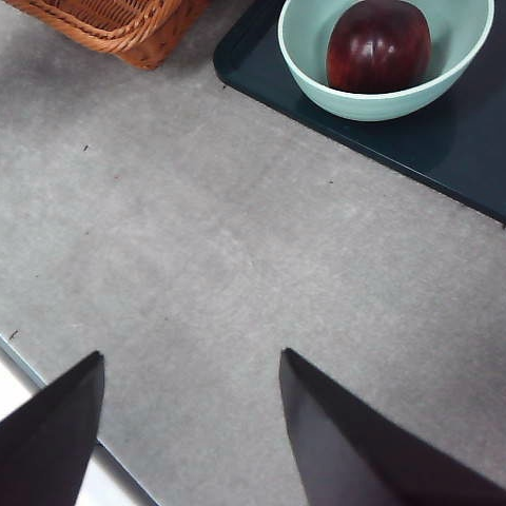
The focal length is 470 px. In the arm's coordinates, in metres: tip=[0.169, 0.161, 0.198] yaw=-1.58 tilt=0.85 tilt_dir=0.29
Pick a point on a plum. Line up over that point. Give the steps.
Plum: at (378, 44)
Where the gripper would land: (287, 425)
Offset right in the picture ≈ 0.078 m
Offset up in the picture ≈ 0.200 m
Picture right, in the arm's axes = (cos(yaw), sin(yaw)) = (cos(-1.58), sin(-1.58)) = (-0.009, -1.000)
Picture up, in the arm's axes = (-sin(yaw), cos(yaw)) = (1.000, -0.009)
Move = offset right * picture right + offset up * picture up = 0.078 * (-0.009, -1.000) + 0.200 * (1.000, -0.009) = (0.199, -0.080) m
Goal = tip + move = (0.169, 0.161) + (0.199, -0.080) = (0.368, 0.081) m
Length of the move = sqrt(0.199^2 + (-0.080)^2) = 0.214 m
Lined up before moving (within 0.02 m)? 0.214 >= 0.02, so no
